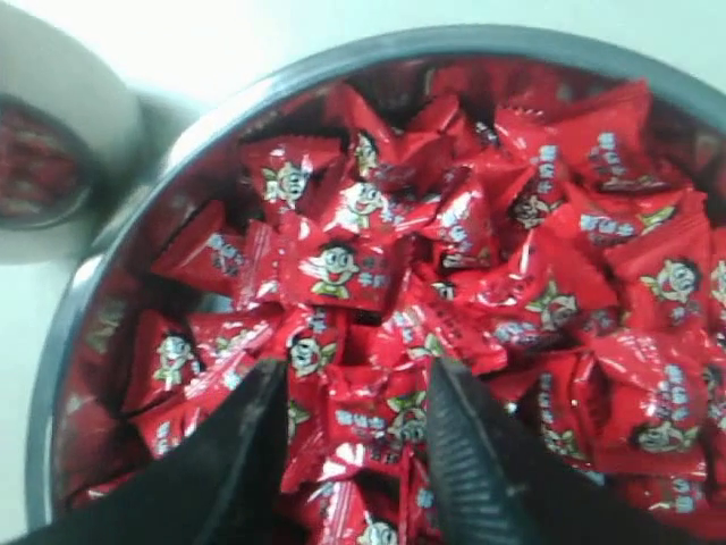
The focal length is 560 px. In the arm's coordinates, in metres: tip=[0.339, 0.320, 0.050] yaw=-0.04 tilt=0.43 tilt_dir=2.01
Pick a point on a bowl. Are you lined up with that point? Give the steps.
Bowl: pixel (76, 434)
Spot straight below the gripper: (382, 366)
Gap right in the picture ≈ -0.088 m
Gap up in the picture ≈ -0.024 m
Picture right, in the arm's axes = (cos(yaw), sin(yaw)) = (cos(-0.04), sin(-0.04)) = (0.999, -0.040)
Picture up, in the arm's axes = (-sin(yaw), cos(yaw)) = (0.040, 0.999)
Move = gap right · picture right + gap up · picture up = -0.088 · (0.999, -0.040) + (-0.024) · (0.040, 0.999) = (-0.089, -0.020) m
Target = tip + move = (0.339, 0.320) + (-0.089, -0.020) = (0.250, 0.300) m
Length of the move = √((-0.089)² + (-0.020)²) = 0.091 m
Lined up (within 0.02 m)? 0.091 ≥ 0.02, so no
